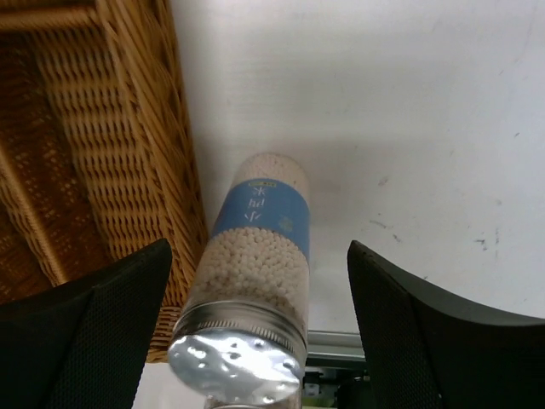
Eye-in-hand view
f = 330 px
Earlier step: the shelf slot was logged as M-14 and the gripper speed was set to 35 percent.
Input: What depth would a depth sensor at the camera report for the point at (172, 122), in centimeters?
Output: 20.5 centimetres.
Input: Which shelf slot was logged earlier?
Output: Slot M-14.
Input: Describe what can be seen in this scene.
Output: A clear jar filled with small pale grains sits between two dark gripper fingers, next to a woven basket on the left. The surface beneath is pale and has a few scuff marks.
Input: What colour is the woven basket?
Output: The woven basket is brown.
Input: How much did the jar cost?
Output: Can't tell from the photo.
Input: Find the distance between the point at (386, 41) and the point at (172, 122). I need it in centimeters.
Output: 13.7 centimetres.
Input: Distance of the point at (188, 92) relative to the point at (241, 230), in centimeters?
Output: 11.2 centimetres.
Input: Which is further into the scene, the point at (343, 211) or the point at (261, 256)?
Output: The point at (343, 211).
